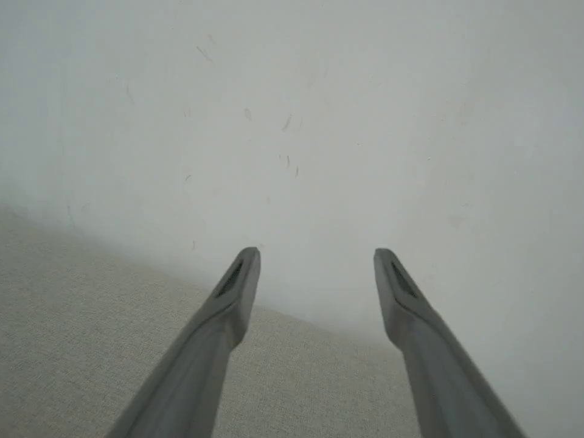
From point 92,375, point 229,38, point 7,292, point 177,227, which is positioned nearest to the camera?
point 92,375

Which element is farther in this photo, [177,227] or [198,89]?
[177,227]

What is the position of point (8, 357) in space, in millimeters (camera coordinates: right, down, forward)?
(-254, 124, 277)

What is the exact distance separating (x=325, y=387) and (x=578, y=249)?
0.442 meters

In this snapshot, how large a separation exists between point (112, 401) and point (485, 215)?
1.689 ft

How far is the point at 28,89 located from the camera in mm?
549

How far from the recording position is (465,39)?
0.371 m

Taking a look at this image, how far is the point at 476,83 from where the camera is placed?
38.5 cm

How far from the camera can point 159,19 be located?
45.7cm

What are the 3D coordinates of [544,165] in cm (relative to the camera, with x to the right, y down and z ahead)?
(36.3, -7.7, 39.6)

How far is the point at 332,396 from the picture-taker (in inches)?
13.45

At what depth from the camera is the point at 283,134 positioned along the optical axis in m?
0.472

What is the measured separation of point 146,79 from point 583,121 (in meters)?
0.650

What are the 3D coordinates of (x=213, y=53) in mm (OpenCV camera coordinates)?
(-118, -247, 455)

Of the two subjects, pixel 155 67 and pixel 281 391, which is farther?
pixel 155 67

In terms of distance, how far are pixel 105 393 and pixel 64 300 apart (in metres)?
0.144

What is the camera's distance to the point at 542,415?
21.42 inches

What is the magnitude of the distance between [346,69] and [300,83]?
0.229ft

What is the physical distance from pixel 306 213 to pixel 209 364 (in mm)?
442

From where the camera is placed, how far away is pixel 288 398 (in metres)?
0.322

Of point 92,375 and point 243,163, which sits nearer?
point 92,375

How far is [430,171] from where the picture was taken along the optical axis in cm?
43.8

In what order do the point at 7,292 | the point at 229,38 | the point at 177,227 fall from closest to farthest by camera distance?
the point at 7,292 < the point at 229,38 < the point at 177,227
